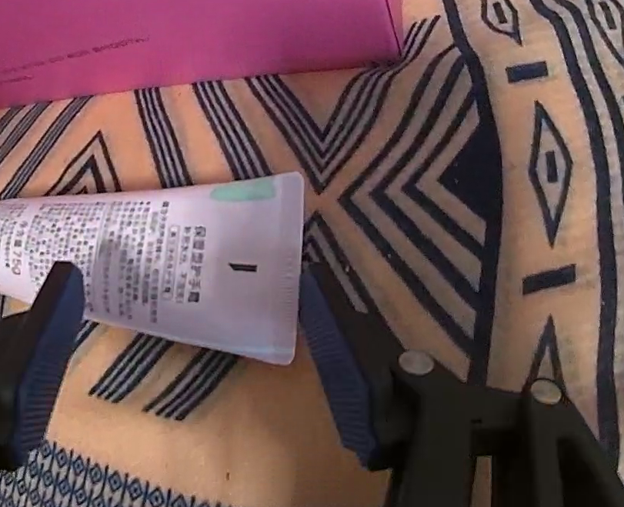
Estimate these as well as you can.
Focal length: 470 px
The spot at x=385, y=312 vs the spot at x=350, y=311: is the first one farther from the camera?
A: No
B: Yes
B
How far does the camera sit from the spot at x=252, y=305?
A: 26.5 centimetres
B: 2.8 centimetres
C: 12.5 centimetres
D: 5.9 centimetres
C
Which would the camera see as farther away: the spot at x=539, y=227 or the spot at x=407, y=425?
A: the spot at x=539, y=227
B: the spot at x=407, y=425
A
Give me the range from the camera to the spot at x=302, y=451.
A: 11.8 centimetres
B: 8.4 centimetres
A
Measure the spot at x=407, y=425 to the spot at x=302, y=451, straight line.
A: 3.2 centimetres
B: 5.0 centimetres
B
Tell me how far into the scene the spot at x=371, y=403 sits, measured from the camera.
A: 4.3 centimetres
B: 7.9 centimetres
B
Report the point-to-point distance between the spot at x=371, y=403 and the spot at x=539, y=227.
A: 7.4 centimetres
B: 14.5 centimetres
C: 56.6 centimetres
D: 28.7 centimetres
A
